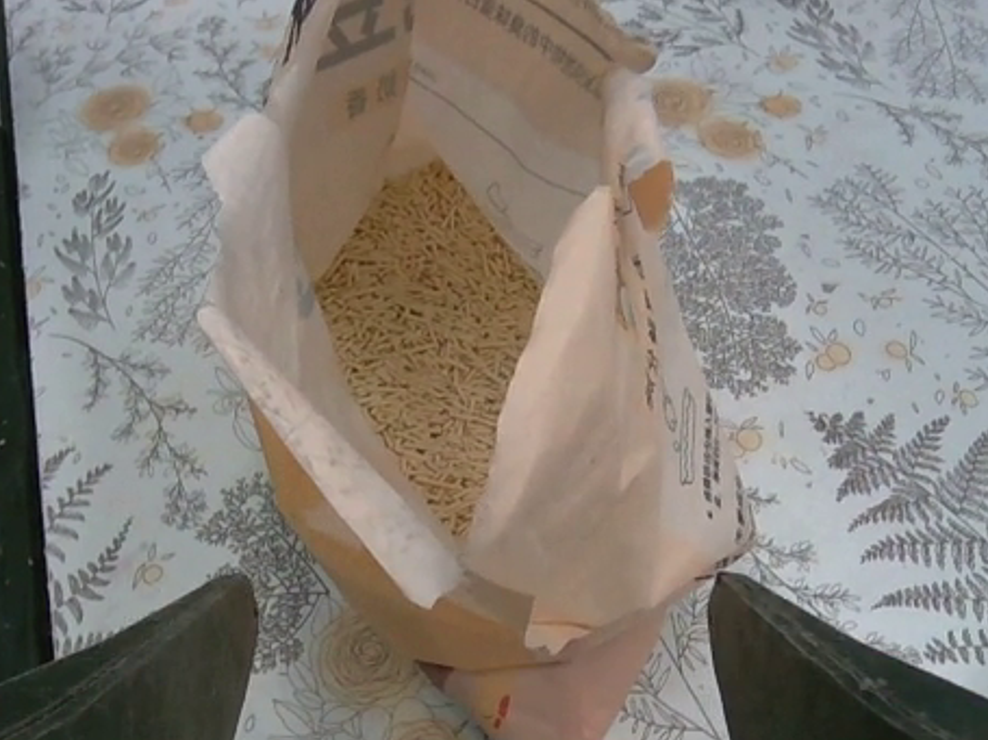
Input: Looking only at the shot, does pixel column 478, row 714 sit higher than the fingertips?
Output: no
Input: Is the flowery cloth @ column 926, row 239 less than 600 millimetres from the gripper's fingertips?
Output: yes
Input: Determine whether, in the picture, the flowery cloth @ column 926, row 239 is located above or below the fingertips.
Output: above
